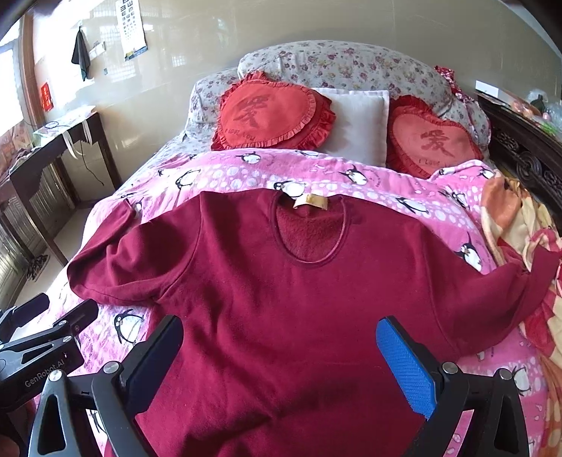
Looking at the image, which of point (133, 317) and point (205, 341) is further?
point (133, 317)

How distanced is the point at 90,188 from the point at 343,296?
2251 mm

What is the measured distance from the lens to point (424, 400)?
2.04 inches

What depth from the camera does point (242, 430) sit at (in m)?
0.149

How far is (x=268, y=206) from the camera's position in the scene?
1.009 ft

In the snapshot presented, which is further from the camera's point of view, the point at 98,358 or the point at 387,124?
the point at 387,124

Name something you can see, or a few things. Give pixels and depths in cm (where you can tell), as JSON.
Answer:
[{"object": "pink penguin-print blanket", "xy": [244, 173], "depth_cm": 37.9}, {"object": "crumpled floral quilt", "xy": [526, 226]}, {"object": "white pillow", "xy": [357, 124], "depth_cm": 65.8}, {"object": "dark wooden desk", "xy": [50, 150]}, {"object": "tan label", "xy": [311, 202], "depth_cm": 30.7}, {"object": "eye chart", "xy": [132, 23]}]

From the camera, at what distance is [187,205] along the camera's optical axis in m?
0.310

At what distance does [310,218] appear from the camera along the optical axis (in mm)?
289

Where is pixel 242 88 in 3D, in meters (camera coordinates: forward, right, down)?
(0.724, -0.135, -0.512)

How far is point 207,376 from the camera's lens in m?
0.190

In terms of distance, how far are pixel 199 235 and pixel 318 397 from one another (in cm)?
24.3

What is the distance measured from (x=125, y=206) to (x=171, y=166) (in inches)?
10.25

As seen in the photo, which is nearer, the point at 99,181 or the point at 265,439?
the point at 265,439

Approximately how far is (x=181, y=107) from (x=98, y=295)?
1238mm

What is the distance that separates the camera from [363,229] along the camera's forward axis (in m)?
0.270

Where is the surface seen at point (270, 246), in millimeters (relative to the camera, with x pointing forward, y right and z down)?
(285, -12, 22)

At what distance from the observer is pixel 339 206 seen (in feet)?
0.980
